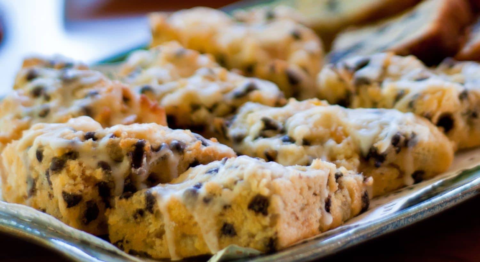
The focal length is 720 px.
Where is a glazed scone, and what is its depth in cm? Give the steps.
Position in the image: (237, 208)
Opposite edges: (108, 227), (367, 188)
Span in the image = sqrt((367 - 108)**2 + (227 - 188)**2) = 262 px
Physical span ~ 9.0 cm
Depth = focal length * physical span / span in the image = 720 * 9.0 / 262 = 24.7 cm
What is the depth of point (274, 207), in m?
0.236
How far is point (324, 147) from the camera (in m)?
0.292
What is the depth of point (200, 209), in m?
0.242
